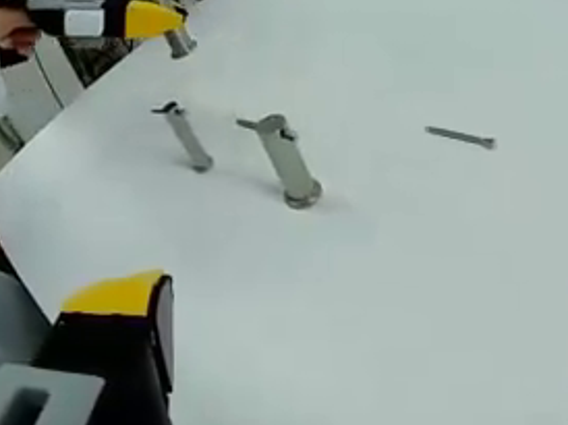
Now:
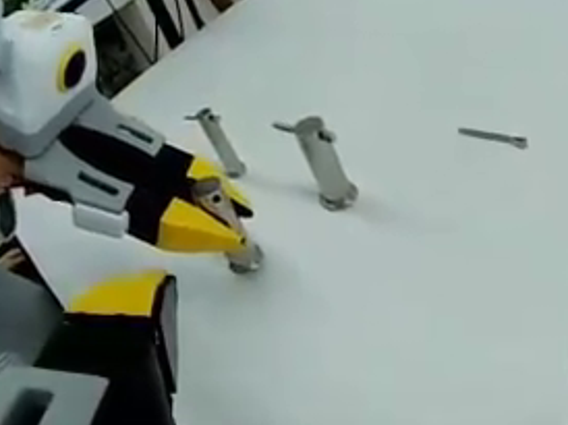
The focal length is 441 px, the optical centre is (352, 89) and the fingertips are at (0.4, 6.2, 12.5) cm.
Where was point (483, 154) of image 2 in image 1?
[452, 153]
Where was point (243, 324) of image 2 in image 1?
[210, 318]
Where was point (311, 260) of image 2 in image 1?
[276, 257]
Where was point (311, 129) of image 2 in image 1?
[274, 127]
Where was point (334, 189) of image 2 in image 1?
[298, 187]
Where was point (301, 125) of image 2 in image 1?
[264, 122]
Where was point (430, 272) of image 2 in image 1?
[393, 273]
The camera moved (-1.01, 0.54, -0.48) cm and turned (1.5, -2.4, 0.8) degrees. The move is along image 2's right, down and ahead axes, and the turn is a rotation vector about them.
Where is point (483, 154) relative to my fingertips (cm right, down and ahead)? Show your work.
In image 1: (452, 153)
Lens distortion: too large to triangulate
Estimated depth ~ 29.1 cm
Right of the camera ~ 9.0 cm
Down from the camera ~ 4.5 cm
Offset = (right, down, depth) - fingertips = (9.0, 4.5, 29.1) - (0.4, 6.2, 12.5) = (8.6, -1.7, 16.6) cm
Would the fingertips close on that exact spot? no
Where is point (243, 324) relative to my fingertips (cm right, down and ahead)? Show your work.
In image 1: (210, 318)
Lens distortion: too large to triangulate
Estimated depth ~ 22.7 cm
Right of the camera ~ -6.4 cm
Down from the camera ~ 13.8 cm
Offset = (right, down, depth) - fingertips = (-6.4, 13.8, 22.7) - (0.4, 6.2, 12.5) = (-6.8, 7.6, 10.2) cm
Would the fingertips close on that exact spot? no
